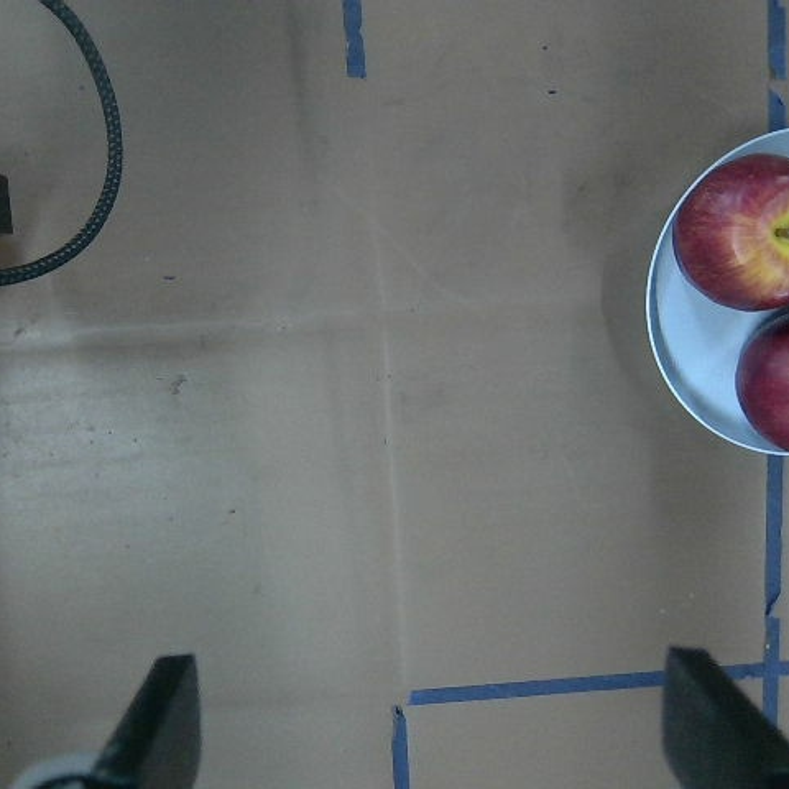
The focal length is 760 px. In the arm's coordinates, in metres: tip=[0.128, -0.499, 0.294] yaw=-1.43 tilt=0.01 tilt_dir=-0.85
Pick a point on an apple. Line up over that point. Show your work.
Apple: at (758, 229)
Where the gripper would land: (386, 450)
Gap right in the image ≈ 0.180 m
Gap up in the image ≈ 0.117 m
Image right, in the arm's axes = (cos(yaw), sin(yaw)) = (cos(-1.43), sin(-1.43)) = (0.140, -0.990)
Image up, in the arm's axes = (-sin(yaw), cos(yaw)) = (0.990, 0.140)
Move = gap right × image right + gap up × image up = 0.180 × (0.140, -0.990) + 0.117 × (0.990, 0.140) = (0.141, -0.162) m
Goal = tip + move = (0.128, -0.499) + (0.141, -0.162) = (0.269, -0.661) m
Distance to move = √(0.141² + (-0.162)²) = 0.215 m
Lined up already (within 0.02 m)? 0.215 ≥ 0.02, so no
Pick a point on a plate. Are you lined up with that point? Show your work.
Plate: at (697, 336)
Where the gripper would land: (386, 450)
Gap right in the image ≈ 0.181 m
Gap up in the image ≈ 0.064 m
Image right, in the arm's axes = (cos(yaw), sin(yaw)) = (cos(-1.43), sin(-1.43)) = (0.140, -0.990)
Image up, in the arm's axes = (-sin(yaw), cos(yaw)) = (0.990, 0.140)
Move = gap right × image right + gap up × image up = 0.181 × (0.140, -0.990) + 0.064 × (0.990, 0.140) = (0.089, -0.170) m
Goal = tip + move = (0.128, -0.499) + (0.089, -0.170) = (0.217, -0.669) m
Distance to move = √(0.089² + (-0.170)²) = 0.192 m
Lined up (within 0.02 m)? 0.192 ≥ 0.02, so no
